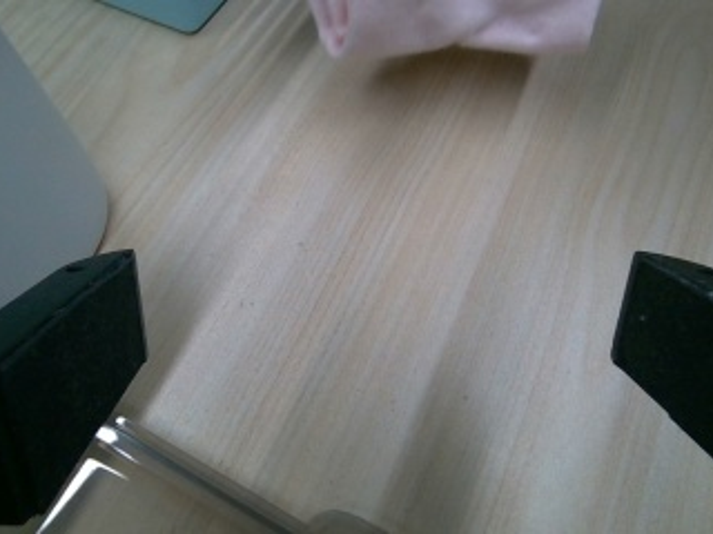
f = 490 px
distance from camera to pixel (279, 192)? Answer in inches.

I'd say 6.7 in.

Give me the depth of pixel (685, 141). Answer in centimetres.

I'd estimate 18.2 cm.

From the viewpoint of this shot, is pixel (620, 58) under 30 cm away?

yes

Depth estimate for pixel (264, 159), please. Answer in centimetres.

Pixel (264, 159) sits about 17.6 cm away.

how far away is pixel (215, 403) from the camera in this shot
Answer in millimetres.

Maybe 141 mm.

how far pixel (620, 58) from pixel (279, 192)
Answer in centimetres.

It's about 14.9 cm.

